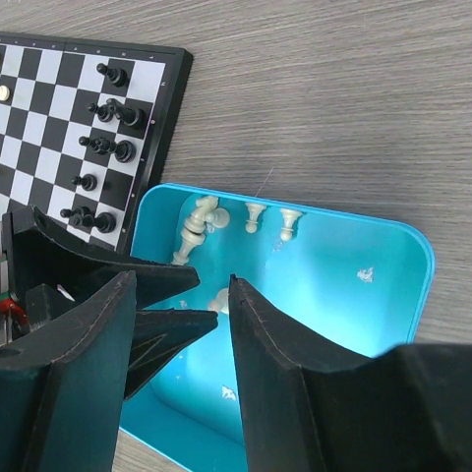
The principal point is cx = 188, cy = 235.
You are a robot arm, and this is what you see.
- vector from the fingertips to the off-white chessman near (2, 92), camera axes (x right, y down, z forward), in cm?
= (-20.0, -17.4, 26.7)
